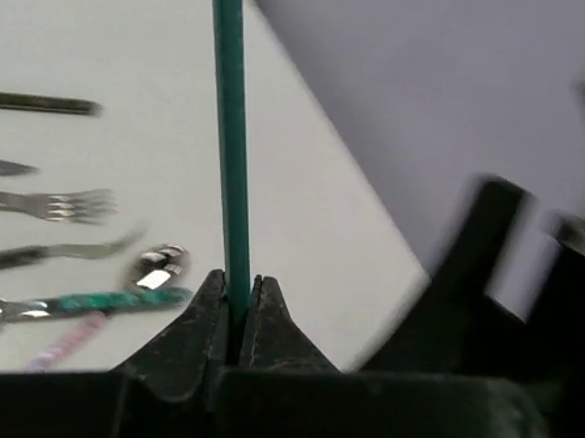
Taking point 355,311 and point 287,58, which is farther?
point 287,58

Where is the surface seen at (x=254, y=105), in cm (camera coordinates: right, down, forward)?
(-5.0, -14.8, 67.1)

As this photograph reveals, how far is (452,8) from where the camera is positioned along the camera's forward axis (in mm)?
694

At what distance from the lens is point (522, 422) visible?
3.2 cm

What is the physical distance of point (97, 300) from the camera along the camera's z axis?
39.6cm

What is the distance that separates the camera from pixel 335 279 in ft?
2.038

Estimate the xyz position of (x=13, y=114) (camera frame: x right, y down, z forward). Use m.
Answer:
(-0.242, -0.091, 0.433)

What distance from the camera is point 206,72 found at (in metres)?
0.635

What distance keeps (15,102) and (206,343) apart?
42.9cm

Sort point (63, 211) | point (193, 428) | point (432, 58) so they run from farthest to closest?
1. point (432, 58)
2. point (63, 211)
3. point (193, 428)

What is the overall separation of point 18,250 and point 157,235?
4.99 inches

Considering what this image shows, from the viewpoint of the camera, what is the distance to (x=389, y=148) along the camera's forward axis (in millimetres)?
801

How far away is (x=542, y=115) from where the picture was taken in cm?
67.2

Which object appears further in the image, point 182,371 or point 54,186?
point 54,186

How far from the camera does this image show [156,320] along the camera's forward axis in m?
0.437

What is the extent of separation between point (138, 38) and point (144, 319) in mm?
333

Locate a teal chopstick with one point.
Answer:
(230,132)

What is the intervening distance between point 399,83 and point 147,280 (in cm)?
49.5
